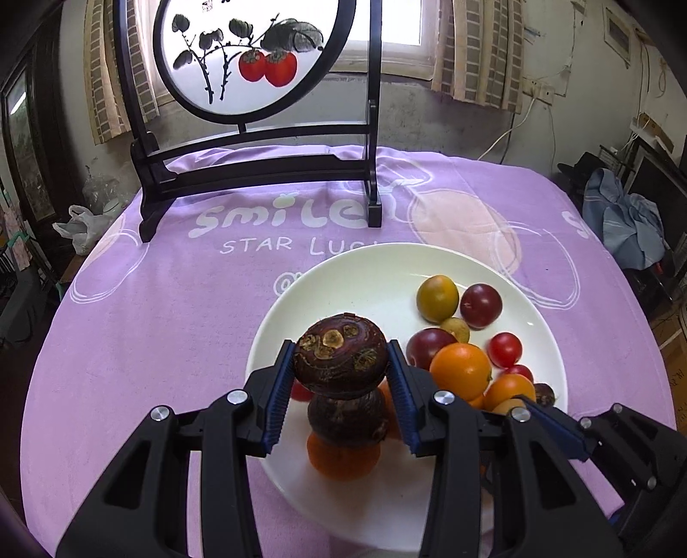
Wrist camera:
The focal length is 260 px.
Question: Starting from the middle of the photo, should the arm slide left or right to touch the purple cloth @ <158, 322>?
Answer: left

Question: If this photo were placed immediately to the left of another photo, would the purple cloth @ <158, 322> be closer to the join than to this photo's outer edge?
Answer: no

